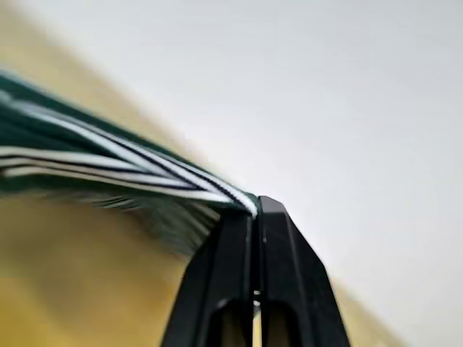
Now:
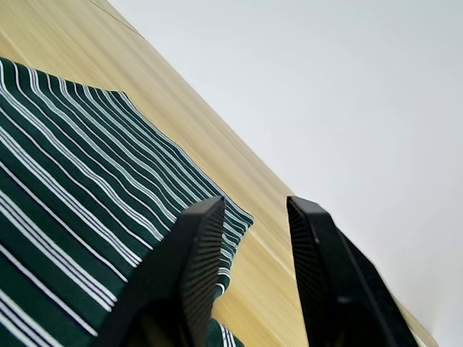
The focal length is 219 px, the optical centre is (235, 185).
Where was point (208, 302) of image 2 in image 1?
on the gripper
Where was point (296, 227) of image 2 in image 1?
on the gripper
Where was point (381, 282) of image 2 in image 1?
on the gripper
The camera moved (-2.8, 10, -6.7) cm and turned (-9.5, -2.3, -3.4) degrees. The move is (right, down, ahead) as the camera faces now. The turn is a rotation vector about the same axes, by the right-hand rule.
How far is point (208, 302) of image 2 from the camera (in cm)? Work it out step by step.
Same point in image 1: it moves with the camera, so can't triangulate
Depth ≈ 7.1 cm
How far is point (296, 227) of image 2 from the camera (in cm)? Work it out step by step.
Same point in image 1: it moves with the camera, so can't triangulate
Depth ≈ 7.9 cm
